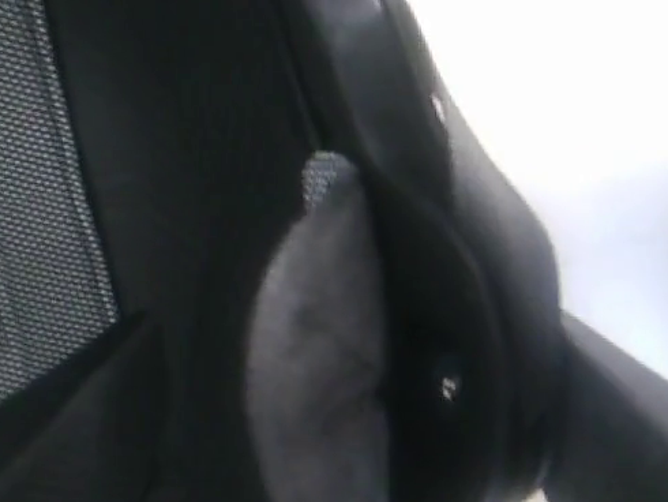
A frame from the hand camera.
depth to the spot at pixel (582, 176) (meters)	0.274
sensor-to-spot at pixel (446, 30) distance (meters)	0.272
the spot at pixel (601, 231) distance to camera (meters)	0.273
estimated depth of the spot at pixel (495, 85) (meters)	0.274
